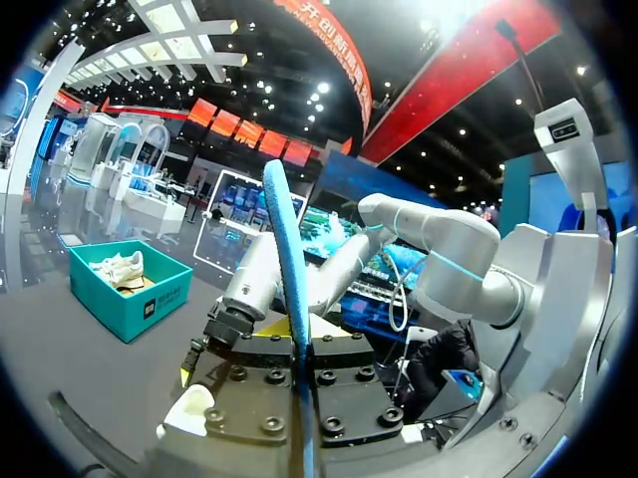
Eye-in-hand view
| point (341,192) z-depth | 2.53 meters. |
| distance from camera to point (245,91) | 5.07 meters. |
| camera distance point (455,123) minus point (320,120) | -2.20 meters. |
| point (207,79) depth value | 4.33 meters. |
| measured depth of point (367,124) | 4.79 meters. |
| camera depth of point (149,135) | 4.08 meters. |
